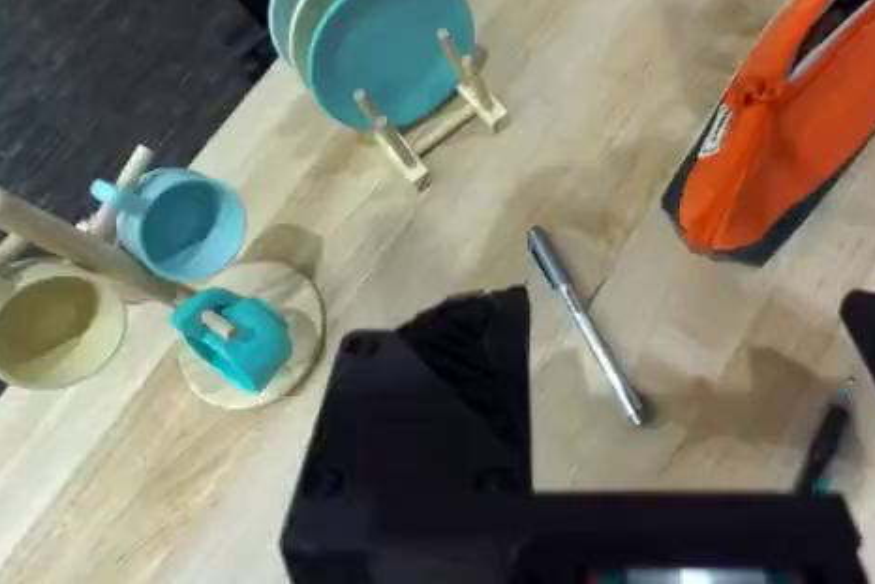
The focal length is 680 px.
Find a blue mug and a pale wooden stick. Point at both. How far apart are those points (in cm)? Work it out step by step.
Blue mug: pixel (181, 215), depth ≈ 36.0 cm
Pale wooden stick: pixel (0, 209), depth ≈ 27.6 cm
Offset across the image ≈ 3.0 cm
Depth offset = 36.0 - 27.6 = 8.4 cm
Distance = sqrt(offset across the image^2 + depth offset^2) = sqrt(3.0^2 + 8.4^2) = 8.9 cm
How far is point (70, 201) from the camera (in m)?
1.604
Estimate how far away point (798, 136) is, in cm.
37.6
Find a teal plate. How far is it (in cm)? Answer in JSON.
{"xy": [376, 55], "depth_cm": 43.2}
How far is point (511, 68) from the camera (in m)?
0.501
